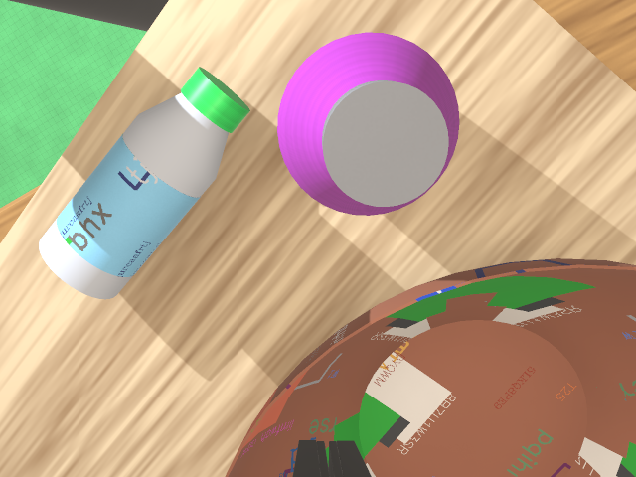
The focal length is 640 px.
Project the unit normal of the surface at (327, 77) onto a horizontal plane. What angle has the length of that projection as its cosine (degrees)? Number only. 26
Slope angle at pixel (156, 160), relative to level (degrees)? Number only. 4
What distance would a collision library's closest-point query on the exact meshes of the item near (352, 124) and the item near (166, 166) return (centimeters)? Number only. 1.7
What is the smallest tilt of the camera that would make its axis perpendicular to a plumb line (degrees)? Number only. 75
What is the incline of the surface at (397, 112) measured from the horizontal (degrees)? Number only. 0
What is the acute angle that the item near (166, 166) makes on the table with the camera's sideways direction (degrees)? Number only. 48
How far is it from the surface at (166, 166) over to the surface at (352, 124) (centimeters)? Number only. 14.0
